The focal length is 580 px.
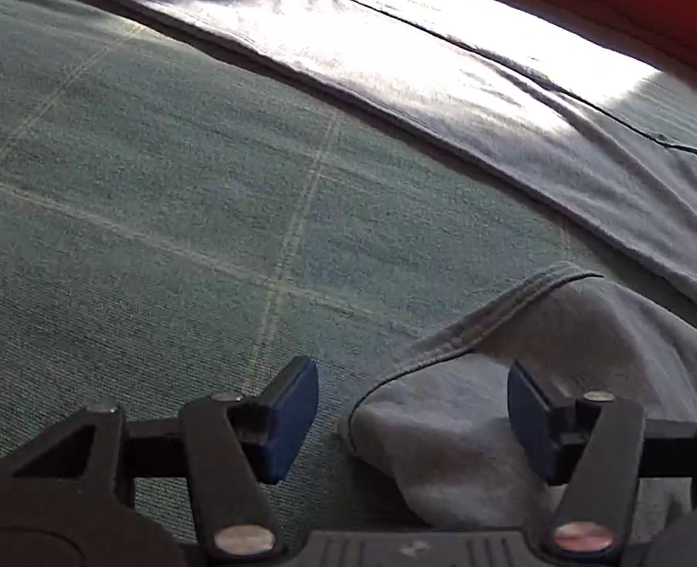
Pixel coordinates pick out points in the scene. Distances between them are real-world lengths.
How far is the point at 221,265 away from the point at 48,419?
0.339 ft

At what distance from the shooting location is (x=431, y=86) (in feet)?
1.385

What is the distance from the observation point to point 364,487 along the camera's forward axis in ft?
0.652

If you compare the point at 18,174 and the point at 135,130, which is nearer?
the point at 18,174

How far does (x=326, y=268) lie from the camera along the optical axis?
26.9 centimetres

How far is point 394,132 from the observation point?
36.2 cm

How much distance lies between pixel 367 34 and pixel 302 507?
0.392m

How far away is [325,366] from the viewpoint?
0.230 meters

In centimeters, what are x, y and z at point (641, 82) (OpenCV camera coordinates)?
(36.6, -25.0, 62.6)

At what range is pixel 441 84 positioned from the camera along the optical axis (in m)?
0.429

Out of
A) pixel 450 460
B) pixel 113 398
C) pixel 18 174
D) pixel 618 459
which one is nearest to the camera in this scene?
pixel 618 459

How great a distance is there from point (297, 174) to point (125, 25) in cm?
18.4

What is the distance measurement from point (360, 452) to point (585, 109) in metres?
0.428

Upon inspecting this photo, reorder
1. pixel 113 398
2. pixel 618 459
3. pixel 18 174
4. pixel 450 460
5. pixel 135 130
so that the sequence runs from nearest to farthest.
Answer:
pixel 618 459 < pixel 450 460 < pixel 113 398 < pixel 18 174 < pixel 135 130

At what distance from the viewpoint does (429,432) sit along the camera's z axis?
175mm

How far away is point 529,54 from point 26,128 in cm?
48.9

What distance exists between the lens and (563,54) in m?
0.589

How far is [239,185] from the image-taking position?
0.288m

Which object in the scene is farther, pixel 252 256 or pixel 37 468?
pixel 252 256

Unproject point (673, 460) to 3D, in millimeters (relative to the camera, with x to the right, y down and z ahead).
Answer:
(55, 32, 86)

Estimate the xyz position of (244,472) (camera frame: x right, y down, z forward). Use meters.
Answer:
(-0.016, 0.028, 0.081)

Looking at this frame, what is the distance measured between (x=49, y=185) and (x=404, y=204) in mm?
189

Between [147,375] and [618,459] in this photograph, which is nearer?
[618,459]
